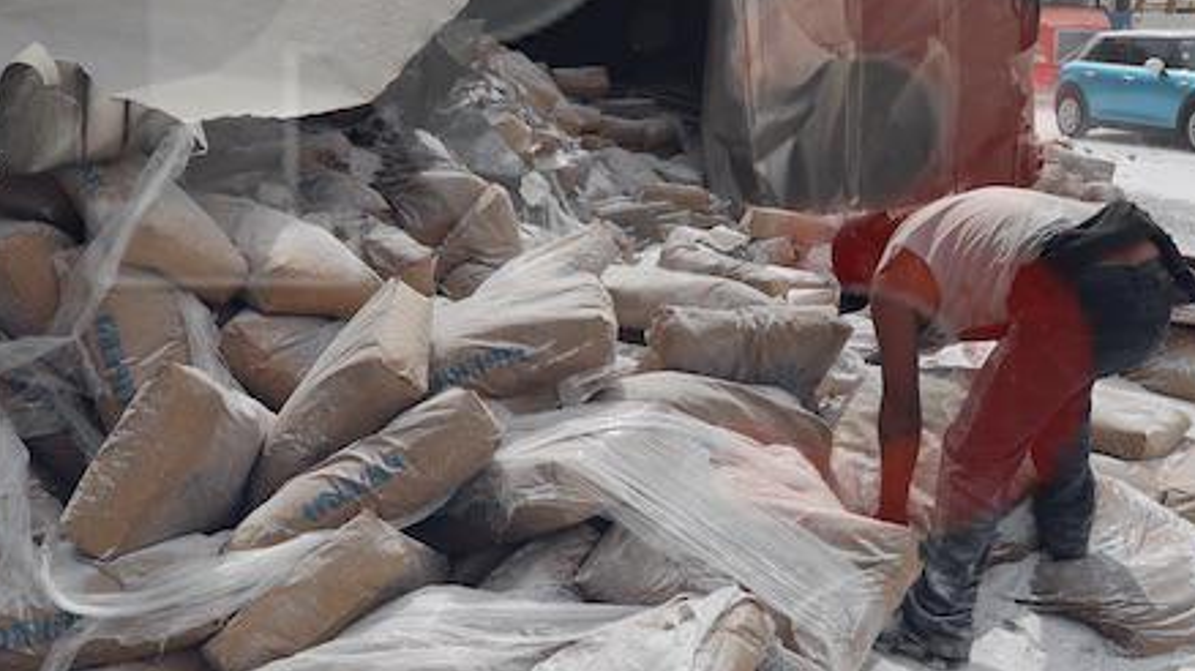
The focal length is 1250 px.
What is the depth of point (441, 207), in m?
3.361
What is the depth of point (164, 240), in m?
2.451
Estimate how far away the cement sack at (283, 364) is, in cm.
247.7
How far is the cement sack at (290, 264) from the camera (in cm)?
258.4
